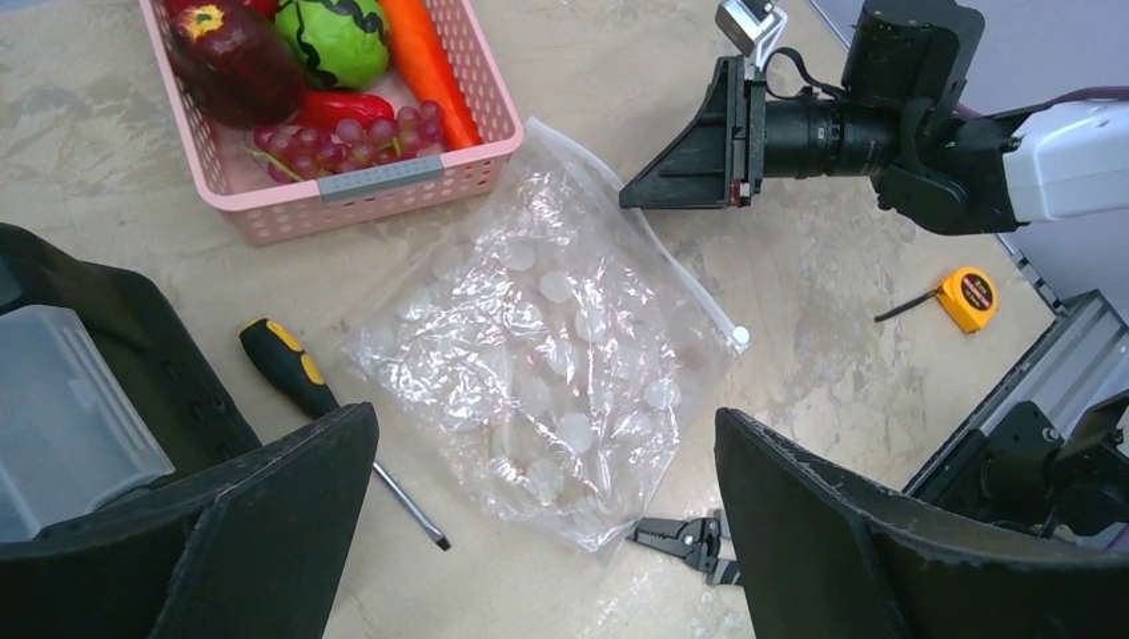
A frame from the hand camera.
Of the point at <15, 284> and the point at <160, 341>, the point at <160, 341> is lower.
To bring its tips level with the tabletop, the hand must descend 28 cm.
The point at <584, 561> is 0 cm above the tabletop.
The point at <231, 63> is 10 cm above the tabletop.
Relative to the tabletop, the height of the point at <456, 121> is 3 cm.
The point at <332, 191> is 8 cm above the tabletop.
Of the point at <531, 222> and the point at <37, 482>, the point at <37, 482> is higher.
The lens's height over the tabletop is 43 cm.
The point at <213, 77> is 9 cm above the tabletop.
